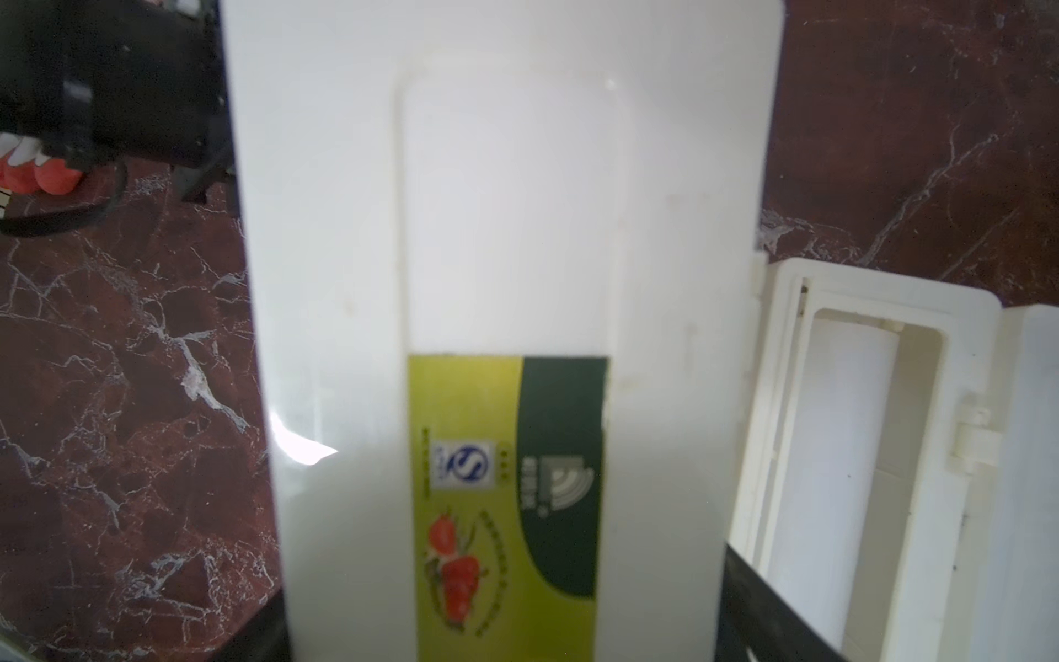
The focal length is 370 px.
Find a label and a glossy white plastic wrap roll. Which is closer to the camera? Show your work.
Label: pixel (505, 415), depth ≈ 5.7 cm
Glossy white plastic wrap roll: pixel (847, 373), depth ≈ 17.2 cm
Compare the depths: 5.7 < 17.2
Closer to the camera: label
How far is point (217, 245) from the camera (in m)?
0.291
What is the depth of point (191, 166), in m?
0.166
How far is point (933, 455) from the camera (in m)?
0.160
